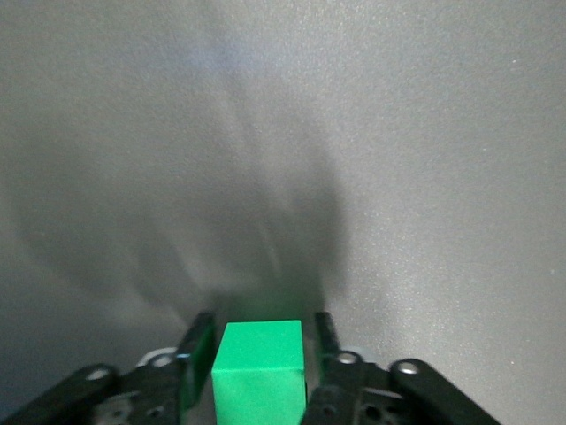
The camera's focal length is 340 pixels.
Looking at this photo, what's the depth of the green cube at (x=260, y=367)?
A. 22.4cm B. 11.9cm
B. 11.9cm
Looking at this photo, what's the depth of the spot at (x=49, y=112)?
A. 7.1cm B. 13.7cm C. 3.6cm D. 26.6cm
B. 13.7cm
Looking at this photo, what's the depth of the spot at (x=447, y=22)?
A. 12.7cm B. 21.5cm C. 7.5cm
A. 12.7cm
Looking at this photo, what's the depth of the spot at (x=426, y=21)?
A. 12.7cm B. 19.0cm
A. 12.7cm
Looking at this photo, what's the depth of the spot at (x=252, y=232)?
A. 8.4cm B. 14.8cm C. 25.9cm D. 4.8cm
B. 14.8cm
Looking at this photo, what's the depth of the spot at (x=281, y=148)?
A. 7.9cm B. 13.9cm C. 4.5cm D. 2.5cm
B. 13.9cm
